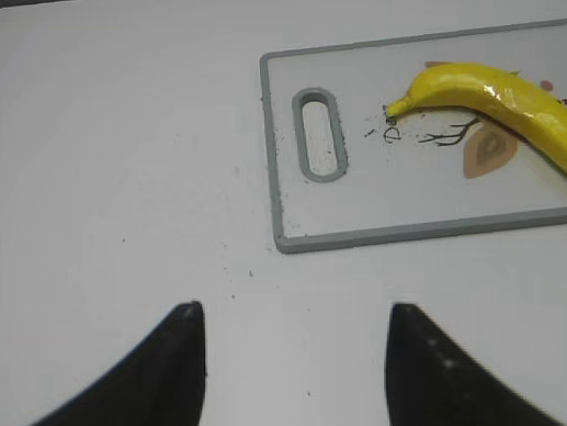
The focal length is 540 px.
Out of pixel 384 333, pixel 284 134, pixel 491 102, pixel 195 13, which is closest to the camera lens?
pixel 384 333

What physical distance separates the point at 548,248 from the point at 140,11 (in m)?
0.491

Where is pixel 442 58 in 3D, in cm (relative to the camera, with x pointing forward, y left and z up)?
(51.6, -15.3, 14.8)

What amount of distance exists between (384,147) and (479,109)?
0.088 m

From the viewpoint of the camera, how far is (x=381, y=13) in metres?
0.566

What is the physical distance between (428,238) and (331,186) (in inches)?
3.48

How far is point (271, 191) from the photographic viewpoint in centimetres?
44.7

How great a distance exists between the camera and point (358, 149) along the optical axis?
0.464m

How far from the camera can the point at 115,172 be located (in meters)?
0.483

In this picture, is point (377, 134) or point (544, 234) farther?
point (377, 134)

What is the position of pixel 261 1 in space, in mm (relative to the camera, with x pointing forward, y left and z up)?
(602, 25, 237)

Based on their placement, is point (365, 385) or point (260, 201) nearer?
point (365, 385)

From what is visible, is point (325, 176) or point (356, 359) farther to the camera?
point (325, 176)

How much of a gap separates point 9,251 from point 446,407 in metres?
0.442

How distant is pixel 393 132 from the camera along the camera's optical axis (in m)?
0.471

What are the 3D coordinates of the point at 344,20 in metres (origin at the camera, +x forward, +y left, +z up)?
(0.567, -0.065, 0.204)

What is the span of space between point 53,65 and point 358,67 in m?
0.324

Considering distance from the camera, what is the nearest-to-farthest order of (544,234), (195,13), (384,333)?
(384,333) < (544,234) < (195,13)

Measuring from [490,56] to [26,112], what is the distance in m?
0.456

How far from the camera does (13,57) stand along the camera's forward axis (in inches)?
23.32

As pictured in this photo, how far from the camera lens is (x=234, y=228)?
43.7 centimetres

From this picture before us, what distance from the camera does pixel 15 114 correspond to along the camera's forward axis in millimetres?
540

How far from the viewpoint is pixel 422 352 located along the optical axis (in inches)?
3.71
